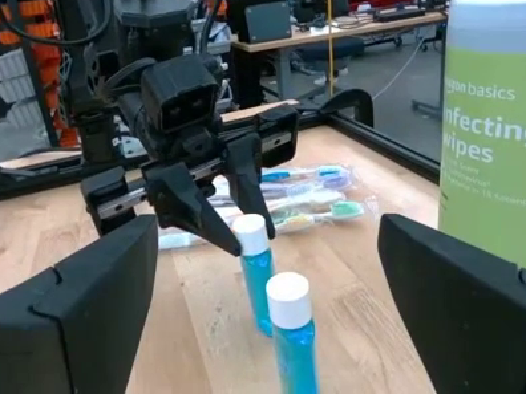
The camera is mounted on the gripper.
1. What direction, left or right, puts the gripper in line with the white cap at x=287, y=287?
right
2. how much further does the gripper need to advance to be level with the white cap at x=287, y=287
Measure in inches. Leave out the unit.
3.6
